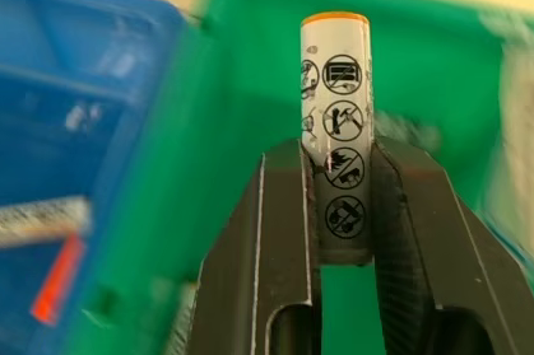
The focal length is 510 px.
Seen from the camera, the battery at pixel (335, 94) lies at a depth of 0.09 m.
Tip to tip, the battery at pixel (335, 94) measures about 0.04 m.
